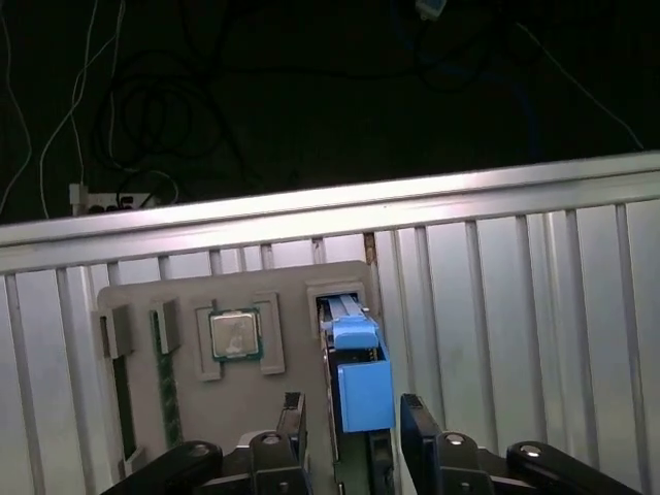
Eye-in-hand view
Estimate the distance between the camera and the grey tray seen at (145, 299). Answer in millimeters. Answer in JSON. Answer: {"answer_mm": 304}
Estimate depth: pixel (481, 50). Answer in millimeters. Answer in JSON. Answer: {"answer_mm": 1136}
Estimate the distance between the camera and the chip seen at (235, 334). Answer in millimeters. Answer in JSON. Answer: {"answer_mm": 295}
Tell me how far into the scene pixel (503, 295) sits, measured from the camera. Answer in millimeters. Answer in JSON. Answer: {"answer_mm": 319}
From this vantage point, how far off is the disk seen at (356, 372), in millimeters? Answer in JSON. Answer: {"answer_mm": 157}
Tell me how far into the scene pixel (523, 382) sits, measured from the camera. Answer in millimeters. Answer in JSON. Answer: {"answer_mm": 321}
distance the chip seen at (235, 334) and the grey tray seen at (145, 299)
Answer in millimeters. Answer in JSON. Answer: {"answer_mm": 74}
